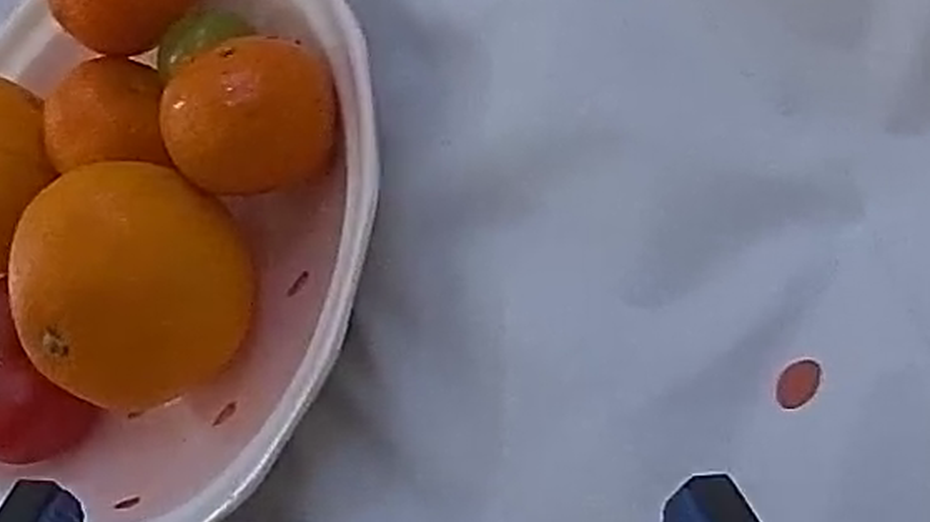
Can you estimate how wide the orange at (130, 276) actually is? Roughly 6.1 cm.
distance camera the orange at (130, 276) Roughly 23.5 cm.
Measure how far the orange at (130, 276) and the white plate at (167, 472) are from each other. Roughly 6.1 cm.
